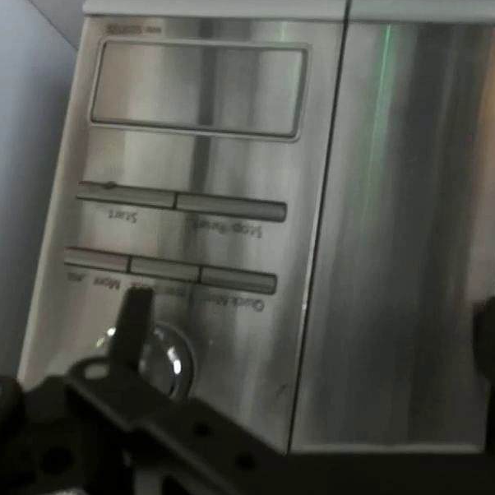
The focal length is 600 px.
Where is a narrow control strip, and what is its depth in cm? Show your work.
Location: (94, 191)
Edges: (77, 189), (285, 213)
Span in the image = √((285 − 77)² + (213 − 189)²) = 209 px
True span ≈ 6.9 cm
Depth = focal length × true span ÷ span in the image = 600 × 6.9 ÷ 209 = 19.8 cm
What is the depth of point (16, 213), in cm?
26.3
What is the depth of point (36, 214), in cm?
27.9
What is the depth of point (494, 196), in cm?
17.2
